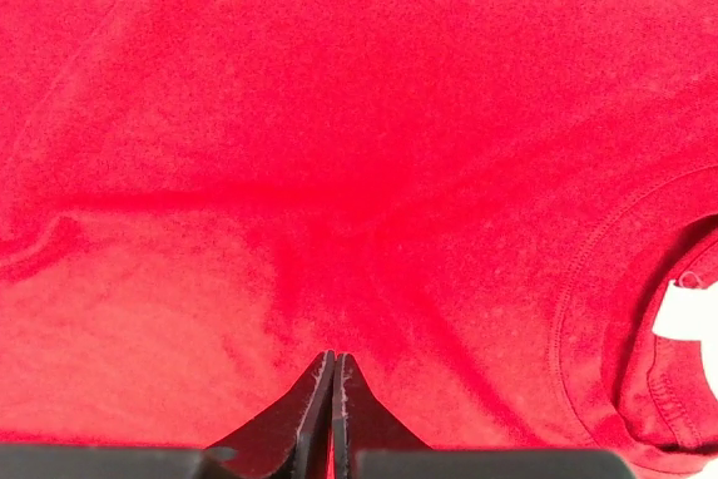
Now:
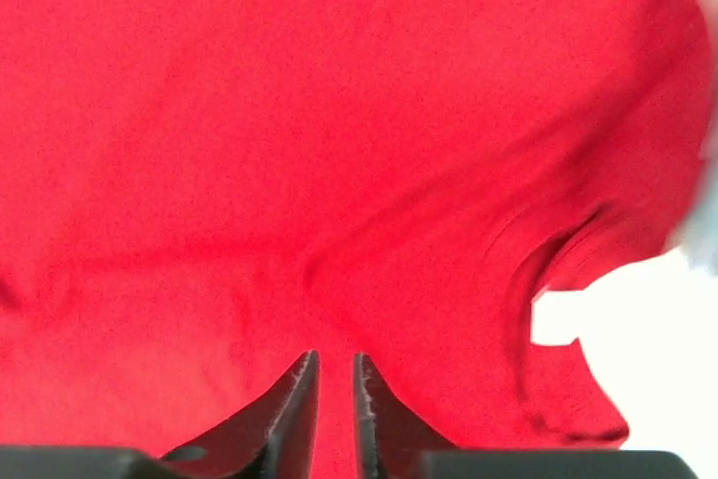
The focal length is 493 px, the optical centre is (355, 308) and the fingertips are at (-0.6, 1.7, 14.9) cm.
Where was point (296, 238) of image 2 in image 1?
[358, 195]
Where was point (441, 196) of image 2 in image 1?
[556, 158]
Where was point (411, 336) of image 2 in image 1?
[492, 322]
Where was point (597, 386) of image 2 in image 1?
[706, 393]
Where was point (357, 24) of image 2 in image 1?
out of view
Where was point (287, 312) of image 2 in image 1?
[342, 282]
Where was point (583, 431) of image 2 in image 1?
[679, 442]
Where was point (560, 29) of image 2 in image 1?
out of view
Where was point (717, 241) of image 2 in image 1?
out of view
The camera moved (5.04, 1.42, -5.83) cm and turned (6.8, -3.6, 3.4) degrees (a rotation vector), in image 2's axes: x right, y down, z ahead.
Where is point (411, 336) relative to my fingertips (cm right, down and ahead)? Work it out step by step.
Match in image 1: (492, 322)
Lens distortion: small
With the camera's turn undone = (492, 322) rotated by (-6.8, 3.6, -3.4) degrees = (530, 373)
Disparity in x = 530 − 411 = 119 px
Pixels from centre = 530 − 355 = 175 px
Depth = (focal length × move right − pixels from centre × move ahead) / disparity = (493 × 5.04 − 175 × (-5.83)) / 119 = (2484.72 − (-1020.25)) / 119 = 3504.97 / 119 = 29.5 cm
Right of the camera = (x − centre x) × depth / focal length = (411 − 355) × 29.5 / 493 = 3.4 cm
Down from the camera = (y − centre y) × depth / focal length = (336 − 308) × 29.5 / 493 = 1.7 cm
From the fingertips = (right, down, depth) − fingertips = (3.4, 1.7, 29.5) − (-0.6, 1.7, 14.9) = (4.0, 0.0, 14.6) cm
Is that point where the fingertips would close? no
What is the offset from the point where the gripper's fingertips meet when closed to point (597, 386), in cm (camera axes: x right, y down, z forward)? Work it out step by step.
Match in image 1: (706, 393)
Lens distortion: small
With the camera's turn undone = (706, 393) rotated by (-6.8, 3.6, -3.4) degrees = (772, 437)
Disparity in x = 772 − 597 = 175 px
Pixels from centre = 772 − 355 = 417 px
Depth = (focal length × move right − pixels from centre × move ahead) / disparity = (493 × 5.04 − 417 × (-5.83)) / 175 = (2484.72 − (-2431.11)) / 175 = 4915.83 / 175 = 28.1 cm
Right of the camera = (x − centre x) × depth / focal length = (597 − 355) × 28.1 / 493 = 13.8 cm
Down from the camera = (y − centre y) × depth / focal length = (386 − 308) × 28.1 / 493 = 4.4 cm
From the fingertips = (right, down, depth) − fingertips = (13.8, 4.4, 28.1) − (-0.6, 1.7, 14.9) = (14.4, 2.7, 13.2) cm
Is that point where the fingertips would close? no
